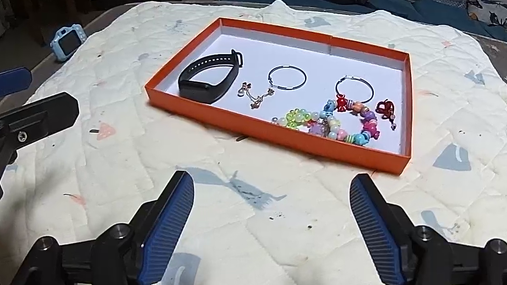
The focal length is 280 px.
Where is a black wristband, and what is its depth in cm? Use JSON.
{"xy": [189, 89], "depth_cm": 32.1}
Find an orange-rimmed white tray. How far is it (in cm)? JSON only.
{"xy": [328, 58], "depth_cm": 39.4}
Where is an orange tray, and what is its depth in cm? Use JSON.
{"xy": [373, 159], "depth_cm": 24.4}
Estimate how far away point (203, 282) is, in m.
0.174
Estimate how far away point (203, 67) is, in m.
0.373
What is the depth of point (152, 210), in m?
0.085
